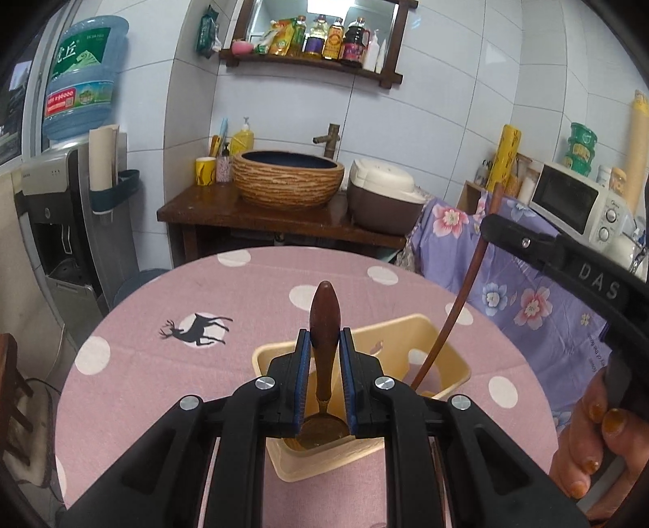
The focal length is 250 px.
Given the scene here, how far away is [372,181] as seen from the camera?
25.00 inches

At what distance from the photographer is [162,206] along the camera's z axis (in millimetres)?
646

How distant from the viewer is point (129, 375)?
0.735 ft

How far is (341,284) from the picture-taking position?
48.1cm

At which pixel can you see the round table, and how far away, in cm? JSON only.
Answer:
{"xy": [243, 292], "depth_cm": 40.7}

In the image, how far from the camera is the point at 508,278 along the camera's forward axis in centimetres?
77.7

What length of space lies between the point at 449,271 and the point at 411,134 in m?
0.675

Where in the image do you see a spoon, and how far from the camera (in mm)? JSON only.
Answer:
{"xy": [323, 325], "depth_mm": 117}

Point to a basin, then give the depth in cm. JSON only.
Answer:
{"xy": [287, 179], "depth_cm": 65.0}

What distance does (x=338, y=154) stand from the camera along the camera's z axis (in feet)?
3.326

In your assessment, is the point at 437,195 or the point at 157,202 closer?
the point at 157,202

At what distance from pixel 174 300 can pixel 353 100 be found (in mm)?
1011

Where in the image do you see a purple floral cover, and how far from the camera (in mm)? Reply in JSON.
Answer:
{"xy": [527, 292], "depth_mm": 660}

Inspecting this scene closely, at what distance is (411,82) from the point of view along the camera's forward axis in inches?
32.41

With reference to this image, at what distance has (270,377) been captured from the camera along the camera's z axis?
7.9 cm

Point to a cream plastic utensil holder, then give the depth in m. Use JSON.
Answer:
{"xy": [446, 353], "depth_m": 0.172}

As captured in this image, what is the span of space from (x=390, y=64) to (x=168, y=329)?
1171 millimetres

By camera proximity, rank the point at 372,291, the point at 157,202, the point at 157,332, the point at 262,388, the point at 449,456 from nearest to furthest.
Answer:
the point at 449,456 < the point at 262,388 < the point at 157,332 < the point at 372,291 < the point at 157,202

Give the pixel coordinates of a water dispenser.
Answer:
(61, 210)

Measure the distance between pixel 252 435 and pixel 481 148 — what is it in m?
1.439

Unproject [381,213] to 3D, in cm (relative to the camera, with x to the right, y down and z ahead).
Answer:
(15.7, -16.5, 67.6)

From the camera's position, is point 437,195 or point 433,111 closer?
point 433,111

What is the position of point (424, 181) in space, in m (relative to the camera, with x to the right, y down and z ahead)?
(0.489, -0.451, 1.106)
